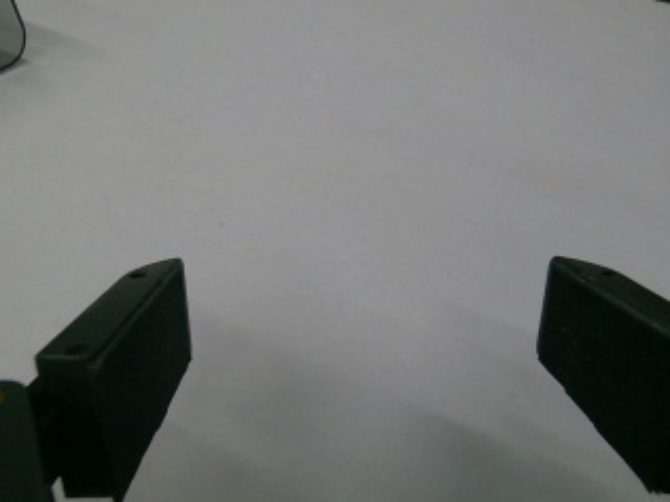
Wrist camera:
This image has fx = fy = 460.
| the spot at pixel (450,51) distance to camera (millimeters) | 270 |
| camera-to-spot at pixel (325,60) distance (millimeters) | 250 |
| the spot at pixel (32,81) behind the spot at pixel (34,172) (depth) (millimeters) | 41 |
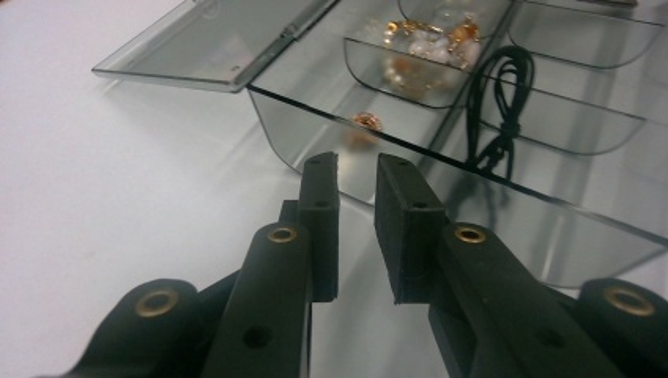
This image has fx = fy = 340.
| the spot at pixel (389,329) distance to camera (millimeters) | 112 |
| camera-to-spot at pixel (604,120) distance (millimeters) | 149 |
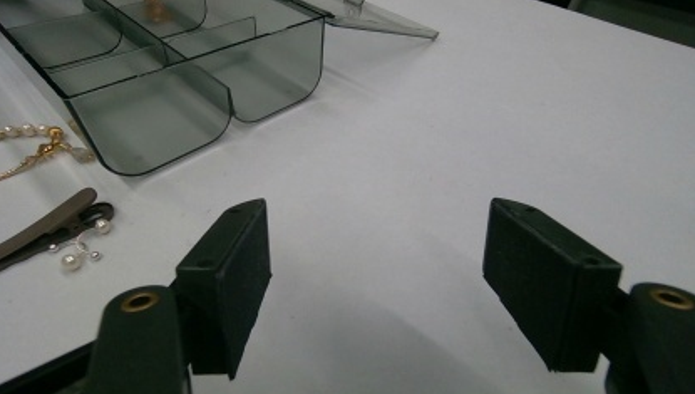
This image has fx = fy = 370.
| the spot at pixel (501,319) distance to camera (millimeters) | 129 |
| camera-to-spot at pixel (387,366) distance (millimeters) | 114 |
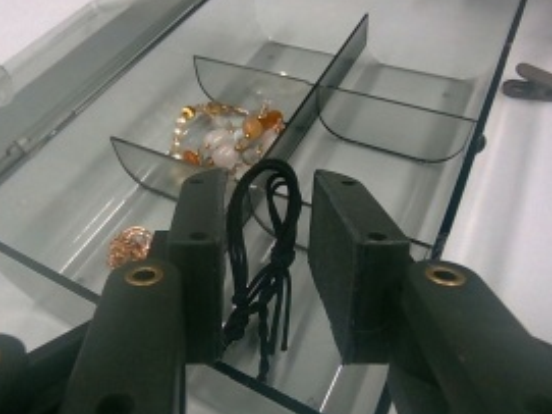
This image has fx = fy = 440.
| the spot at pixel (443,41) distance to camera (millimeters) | 207 |
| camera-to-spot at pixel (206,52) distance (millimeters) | 208 |
